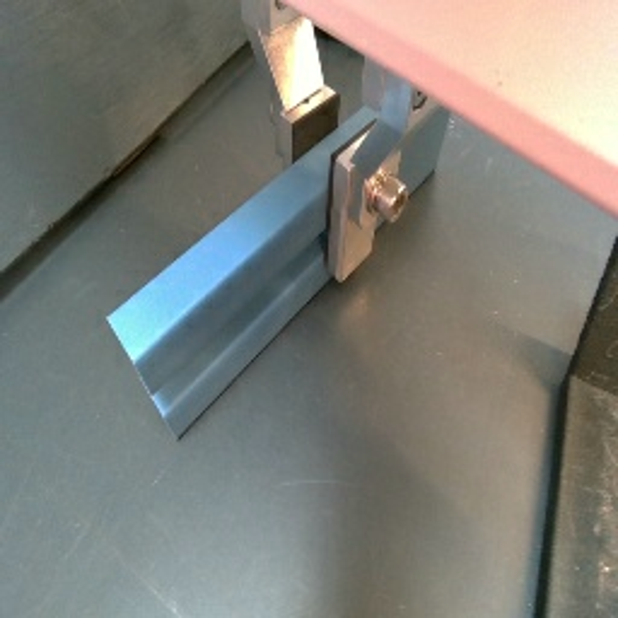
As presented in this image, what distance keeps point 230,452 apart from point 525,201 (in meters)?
0.152

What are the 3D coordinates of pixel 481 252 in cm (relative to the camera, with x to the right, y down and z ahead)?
(7.5, -1.9, 15.8)

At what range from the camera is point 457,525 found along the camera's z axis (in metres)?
0.108

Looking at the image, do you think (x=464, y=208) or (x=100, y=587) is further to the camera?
(x=464, y=208)

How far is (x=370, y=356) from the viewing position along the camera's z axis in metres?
0.136

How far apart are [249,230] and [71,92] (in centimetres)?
11.0

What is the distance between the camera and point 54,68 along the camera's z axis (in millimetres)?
175

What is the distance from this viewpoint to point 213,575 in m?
0.105

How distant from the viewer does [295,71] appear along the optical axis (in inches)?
6.45

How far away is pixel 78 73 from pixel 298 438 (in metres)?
0.169

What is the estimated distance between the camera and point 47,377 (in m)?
0.140

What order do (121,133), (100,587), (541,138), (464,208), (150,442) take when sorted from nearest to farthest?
(541,138), (100,587), (150,442), (464,208), (121,133)

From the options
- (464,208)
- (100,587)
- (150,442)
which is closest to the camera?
(100,587)

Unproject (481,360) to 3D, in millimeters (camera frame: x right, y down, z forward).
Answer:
(64, 13, 133)

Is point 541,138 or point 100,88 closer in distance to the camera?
point 541,138

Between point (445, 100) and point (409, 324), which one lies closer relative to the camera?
point (445, 100)

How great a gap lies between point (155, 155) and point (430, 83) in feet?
0.552

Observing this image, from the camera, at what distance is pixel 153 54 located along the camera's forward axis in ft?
0.675

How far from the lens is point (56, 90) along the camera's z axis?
0.574ft

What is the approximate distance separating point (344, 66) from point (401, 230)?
119 millimetres

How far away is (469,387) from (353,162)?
0.253ft

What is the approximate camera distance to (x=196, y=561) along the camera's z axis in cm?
10.7

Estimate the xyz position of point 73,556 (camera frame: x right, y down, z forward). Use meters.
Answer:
(-0.067, 0.054, 0.109)
